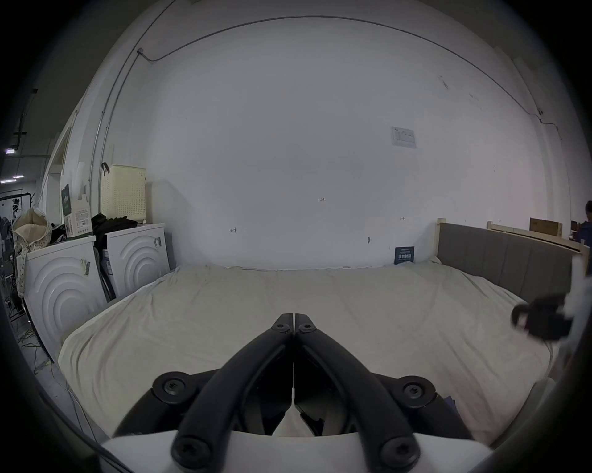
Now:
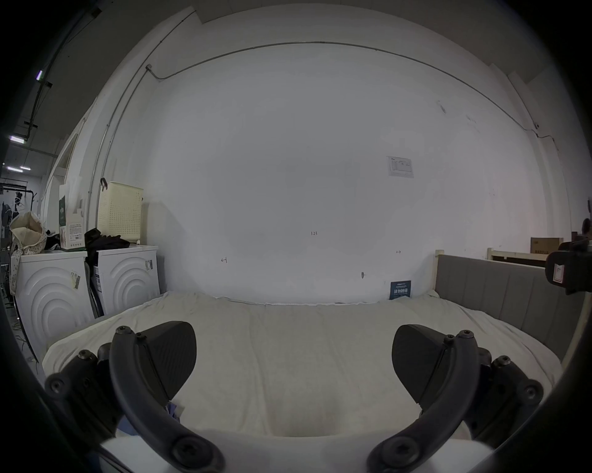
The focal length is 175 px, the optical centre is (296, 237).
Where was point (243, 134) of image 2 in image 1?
[246, 106]
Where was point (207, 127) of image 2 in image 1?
[208, 102]
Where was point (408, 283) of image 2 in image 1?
[411, 249]
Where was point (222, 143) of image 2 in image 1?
[225, 117]
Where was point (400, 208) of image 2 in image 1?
[403, 176]
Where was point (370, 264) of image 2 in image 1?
[376, 230]
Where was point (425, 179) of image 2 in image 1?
[427, 151]
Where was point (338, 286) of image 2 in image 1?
[346, 251]
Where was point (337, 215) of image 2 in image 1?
[343, 182]
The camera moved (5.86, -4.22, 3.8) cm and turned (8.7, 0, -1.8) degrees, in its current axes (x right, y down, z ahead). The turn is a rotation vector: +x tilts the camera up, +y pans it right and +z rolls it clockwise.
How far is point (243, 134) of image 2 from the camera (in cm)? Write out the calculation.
In image 1: (246, 106)
Lens distortion: too large to triangulate
Depth by eye ≈ 117.0 cm
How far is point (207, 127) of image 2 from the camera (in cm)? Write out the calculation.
In image 1: (208, 102)
Lens distortion: too large to triangulate
Depth by eye ≈ 119.3 cm
